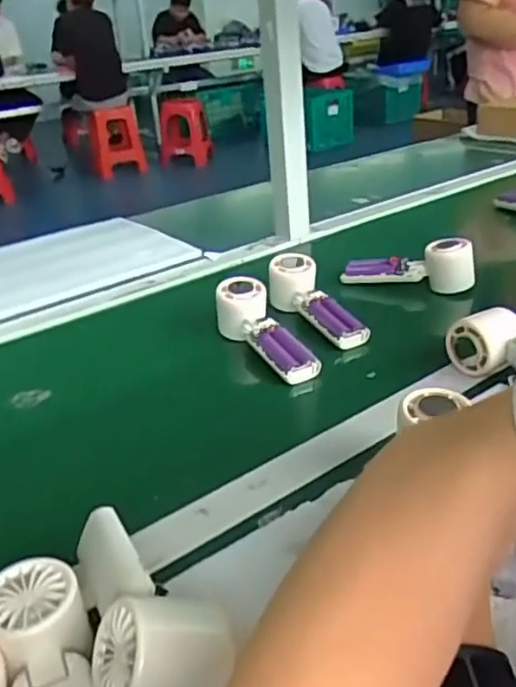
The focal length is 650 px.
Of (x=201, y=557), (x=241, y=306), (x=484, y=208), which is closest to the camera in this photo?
(x=201, y=557)

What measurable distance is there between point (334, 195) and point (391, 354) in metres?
0.89

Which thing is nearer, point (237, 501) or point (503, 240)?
point (237, 501)

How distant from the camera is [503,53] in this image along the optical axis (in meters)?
1.78

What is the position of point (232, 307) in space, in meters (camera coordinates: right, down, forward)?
(-0.028, -0.040, 0.716)

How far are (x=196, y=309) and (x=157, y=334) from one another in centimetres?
8.4

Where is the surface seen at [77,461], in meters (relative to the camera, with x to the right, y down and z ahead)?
(-0.193, 0.127, 0.699)

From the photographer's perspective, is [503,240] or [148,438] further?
[503,240]

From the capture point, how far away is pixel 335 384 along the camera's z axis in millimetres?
721

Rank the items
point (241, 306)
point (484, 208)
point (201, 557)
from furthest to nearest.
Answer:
point (484, 208) → point (241, 306) → point (201, 557)

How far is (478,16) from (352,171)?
741 mm

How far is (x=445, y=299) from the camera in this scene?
0.82 metres

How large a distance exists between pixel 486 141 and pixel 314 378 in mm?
1195

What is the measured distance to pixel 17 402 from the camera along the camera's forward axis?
2.157 ft

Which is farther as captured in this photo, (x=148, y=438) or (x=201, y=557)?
(x=148, y=438)

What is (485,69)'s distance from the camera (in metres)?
1.78

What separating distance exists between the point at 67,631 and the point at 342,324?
44.5 centimetres

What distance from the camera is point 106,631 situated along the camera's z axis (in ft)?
1.11

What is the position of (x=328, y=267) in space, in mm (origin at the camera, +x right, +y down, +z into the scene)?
(121, -130, 1107)

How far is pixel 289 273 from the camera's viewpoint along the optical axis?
76.9cm

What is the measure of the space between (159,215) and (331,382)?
0.64 meters

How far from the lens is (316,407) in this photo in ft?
2.40

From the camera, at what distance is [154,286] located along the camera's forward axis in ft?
2.94
